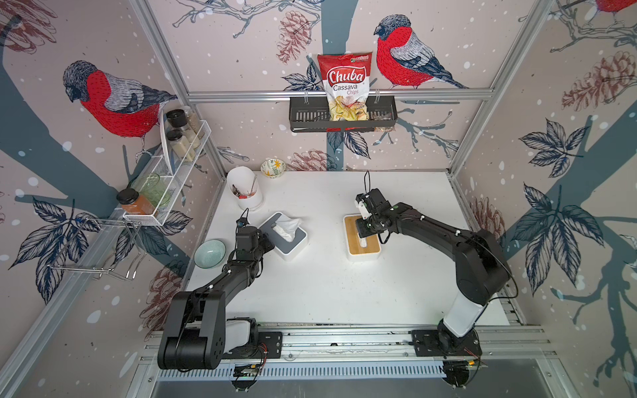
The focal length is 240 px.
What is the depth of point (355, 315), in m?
0.809
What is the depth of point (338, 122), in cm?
89.1
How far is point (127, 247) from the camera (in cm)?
69.7
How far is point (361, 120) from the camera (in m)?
0.891
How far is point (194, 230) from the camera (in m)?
1.022
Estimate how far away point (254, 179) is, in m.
1.013
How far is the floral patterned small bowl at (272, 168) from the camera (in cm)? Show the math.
Real size ≈ 12.1 cm
Edge pixels: (260, 168), (285, 168)
Size in pixels = 285 - 260 = 25 px
Depth = focal length * real size / size in pixels = 240 * 12.1 / 25 = 116.2 cm
